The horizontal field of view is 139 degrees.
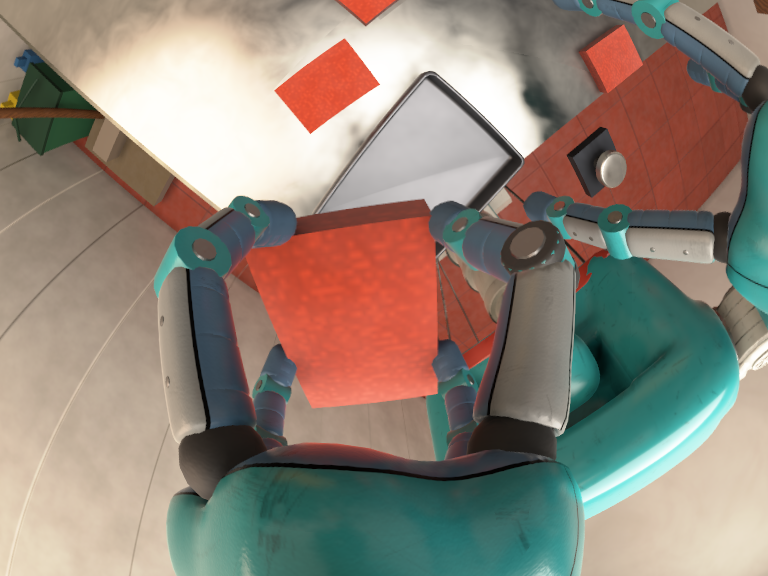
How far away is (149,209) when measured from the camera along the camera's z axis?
3.841ft

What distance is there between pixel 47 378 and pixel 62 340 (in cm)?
13.7

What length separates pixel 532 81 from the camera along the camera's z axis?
0.320 meters

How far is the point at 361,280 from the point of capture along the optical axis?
117 mm

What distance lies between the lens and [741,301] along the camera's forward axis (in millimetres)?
201

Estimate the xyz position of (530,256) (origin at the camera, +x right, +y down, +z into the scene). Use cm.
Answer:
(3.0, -0.7, 6.1)

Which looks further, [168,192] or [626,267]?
[168,192]

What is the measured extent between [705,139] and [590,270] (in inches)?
82.48

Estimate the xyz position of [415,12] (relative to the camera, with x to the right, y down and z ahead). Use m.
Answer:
(0.037, -0.322, 0.269)

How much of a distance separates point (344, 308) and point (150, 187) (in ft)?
4.593

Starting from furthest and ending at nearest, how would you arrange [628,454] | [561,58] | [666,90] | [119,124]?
[666,90] → [119,124] → [561,58] → [628,454]

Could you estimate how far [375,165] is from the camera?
37.5cm

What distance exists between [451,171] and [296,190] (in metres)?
0.204

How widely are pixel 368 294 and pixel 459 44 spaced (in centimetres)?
35.6

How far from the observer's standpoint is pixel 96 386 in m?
0.612

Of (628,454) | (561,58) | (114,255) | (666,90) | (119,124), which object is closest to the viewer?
(628,454)

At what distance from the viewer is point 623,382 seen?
0.324 meters

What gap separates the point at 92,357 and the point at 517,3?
1.251m

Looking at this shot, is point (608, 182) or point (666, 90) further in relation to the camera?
point (666, 90)

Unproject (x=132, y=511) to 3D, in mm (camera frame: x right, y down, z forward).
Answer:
(-650, 577, 481)

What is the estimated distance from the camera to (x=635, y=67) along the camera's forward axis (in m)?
0.278

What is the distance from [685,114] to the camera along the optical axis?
40.14 inches

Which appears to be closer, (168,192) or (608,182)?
(608,182)
